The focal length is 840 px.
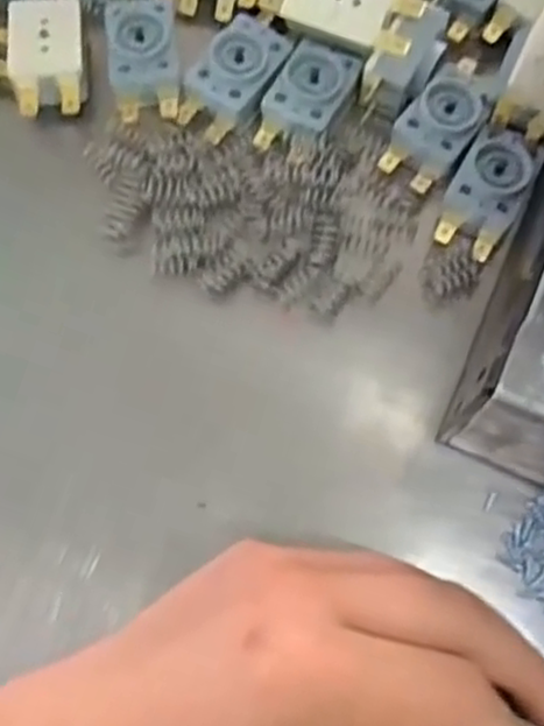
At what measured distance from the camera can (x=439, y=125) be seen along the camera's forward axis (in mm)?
306

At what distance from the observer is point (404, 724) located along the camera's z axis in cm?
20.0

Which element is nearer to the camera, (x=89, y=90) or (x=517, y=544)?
(x=517, y=544)

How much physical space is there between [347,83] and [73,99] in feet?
0.339

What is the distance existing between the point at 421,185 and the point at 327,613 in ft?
0.554

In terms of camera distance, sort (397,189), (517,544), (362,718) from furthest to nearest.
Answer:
1. (397,189)
2. (517,544)
3. (362,718)

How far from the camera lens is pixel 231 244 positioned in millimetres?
307

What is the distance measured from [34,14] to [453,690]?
0.276m

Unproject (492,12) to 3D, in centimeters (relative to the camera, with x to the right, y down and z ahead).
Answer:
(8.7, -13.8, 32.4)

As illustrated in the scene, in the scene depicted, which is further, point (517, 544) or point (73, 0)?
point (73, 0)

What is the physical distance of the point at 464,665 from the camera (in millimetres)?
212

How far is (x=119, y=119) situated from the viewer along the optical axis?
322 millimetres

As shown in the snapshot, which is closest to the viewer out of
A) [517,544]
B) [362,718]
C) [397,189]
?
[362,718]

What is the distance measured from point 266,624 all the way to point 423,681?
0.132 feet

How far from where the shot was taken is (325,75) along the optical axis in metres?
0.312

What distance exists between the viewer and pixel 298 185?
308 mm

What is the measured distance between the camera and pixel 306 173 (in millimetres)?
305

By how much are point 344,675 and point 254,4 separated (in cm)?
24.7

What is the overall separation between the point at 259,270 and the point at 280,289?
0.033 ft

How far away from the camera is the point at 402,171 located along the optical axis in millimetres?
316

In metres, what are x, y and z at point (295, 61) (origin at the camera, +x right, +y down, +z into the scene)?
(0.009, -0.114, 0.314)

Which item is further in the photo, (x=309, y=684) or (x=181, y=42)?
(x=181, y=42)

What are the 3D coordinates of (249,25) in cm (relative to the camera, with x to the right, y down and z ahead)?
(-0.8, -13.0, 32.0)
